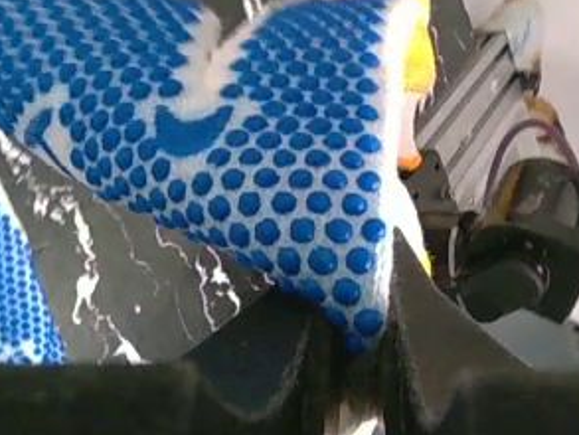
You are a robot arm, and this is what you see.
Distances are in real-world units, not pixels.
Q: How long would a straight line from point (451,178) to point (291,26) be? A rough figure will do. Reply in plain English.
A: It's about 51 centimetres.
Q: So how far away from us is point (263,129) in this picture? A rough figure will do. Reply in plain English.
A: Depth: 11 centimetres.
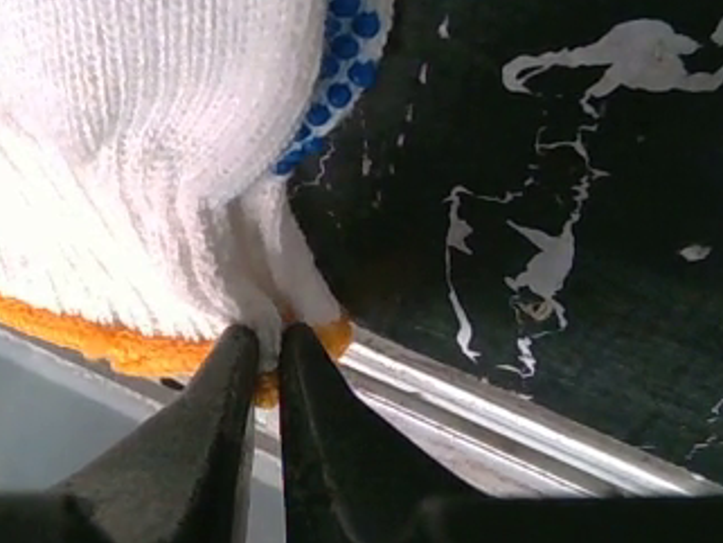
Q: How long would a straight line from point (516,332) to point (559,77) be? A rough figure will do. Reply in plain English.
A: It's about 5 centimetres.
Q: So how far away from us is point (559,77) in this picture? A rough figure will do. Reply in plain English.
A: Depth: 10 centimetres.
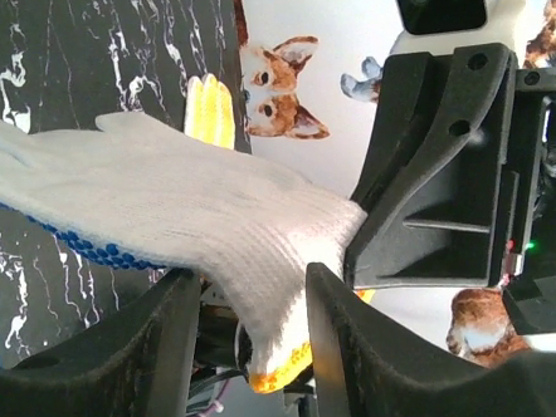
Q: How long would a straight line from point (391,167) to point (391,292) be? A rough figure will do. Reply in plain English.
A: It's about 62 centimetres.
Q: So how far away from us is point (250,98) in this picture? A rough figure will do. Reply in plain English.
A: Depth: 74 centimetres.
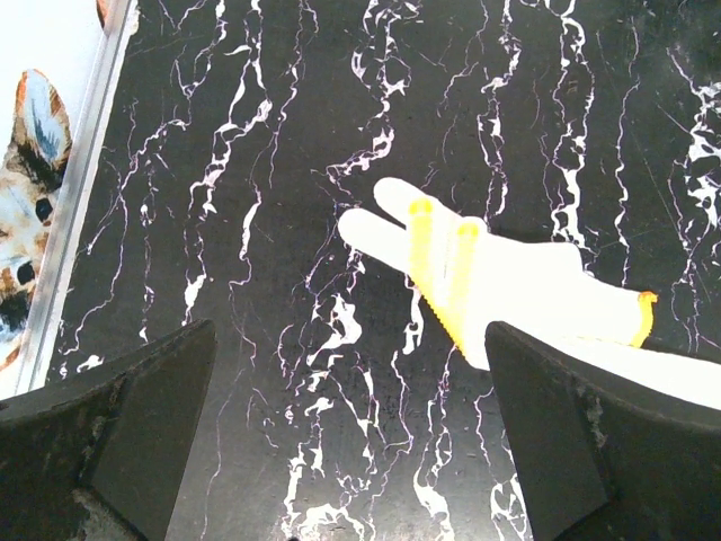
Q: How long would a straight line from point (82,127) to point (550,96) be? A rough figure will do. Reply in plain English.
A: It's about 44 centimetres.
Q: So how far away from us is point (539,525) in this picture? A rough figure will do. Reply in plain English.
A: Depth: 11 centimetres.
